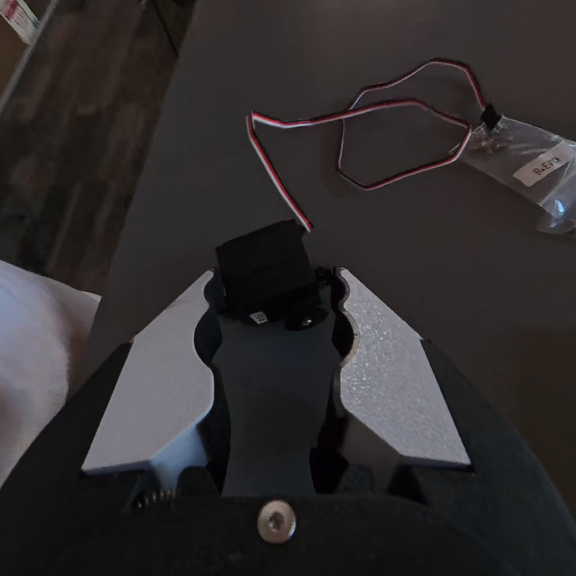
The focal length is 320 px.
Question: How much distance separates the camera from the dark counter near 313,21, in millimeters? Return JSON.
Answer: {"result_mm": 239}

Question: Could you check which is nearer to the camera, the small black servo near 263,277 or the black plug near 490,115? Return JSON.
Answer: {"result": "small black servo"}

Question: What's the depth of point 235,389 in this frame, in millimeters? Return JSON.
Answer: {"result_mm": 147}

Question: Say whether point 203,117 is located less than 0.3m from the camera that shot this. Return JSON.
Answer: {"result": true}

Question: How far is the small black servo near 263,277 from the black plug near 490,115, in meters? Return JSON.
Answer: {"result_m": 0.156}

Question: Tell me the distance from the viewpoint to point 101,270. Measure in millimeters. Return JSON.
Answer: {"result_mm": 1497}

